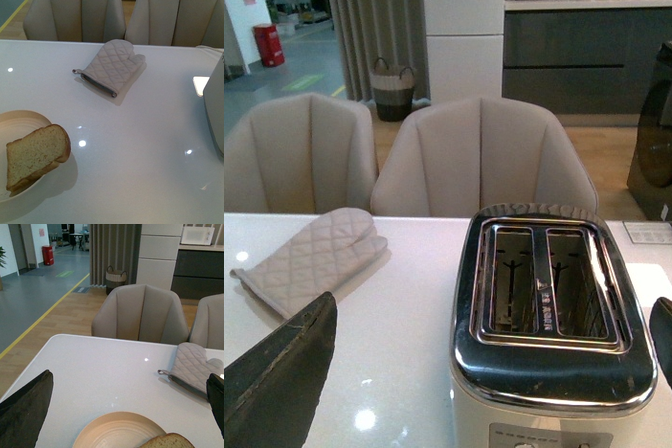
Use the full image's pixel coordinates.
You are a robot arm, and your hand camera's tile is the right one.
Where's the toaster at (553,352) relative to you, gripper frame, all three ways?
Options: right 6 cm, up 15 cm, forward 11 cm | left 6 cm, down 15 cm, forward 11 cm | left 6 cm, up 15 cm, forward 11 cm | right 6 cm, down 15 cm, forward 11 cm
right 6 cm, down 15 cm, forward 11 cm
